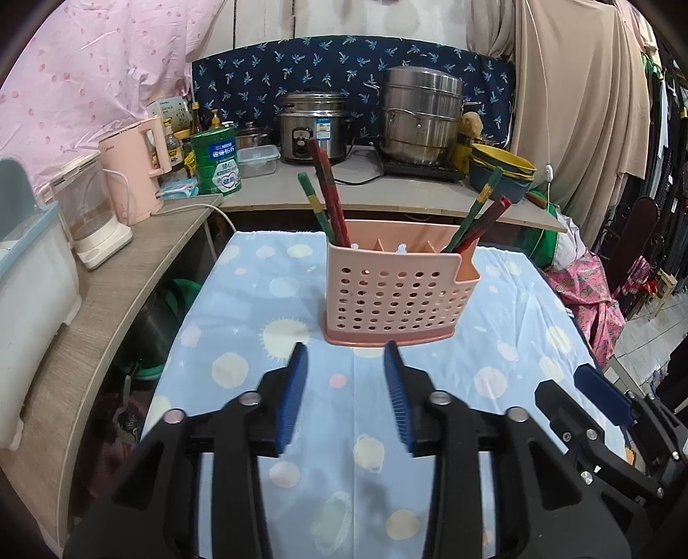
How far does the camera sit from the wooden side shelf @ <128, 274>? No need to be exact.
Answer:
35 cm
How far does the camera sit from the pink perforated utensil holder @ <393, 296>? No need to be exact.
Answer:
28 cm
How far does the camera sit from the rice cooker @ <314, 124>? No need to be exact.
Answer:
74 cm
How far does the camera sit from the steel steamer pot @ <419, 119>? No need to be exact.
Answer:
66 cm
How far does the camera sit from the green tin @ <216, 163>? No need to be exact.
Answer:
58 cm
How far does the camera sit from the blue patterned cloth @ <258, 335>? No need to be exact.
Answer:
33 cm
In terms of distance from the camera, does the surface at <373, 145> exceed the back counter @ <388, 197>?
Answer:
Yes
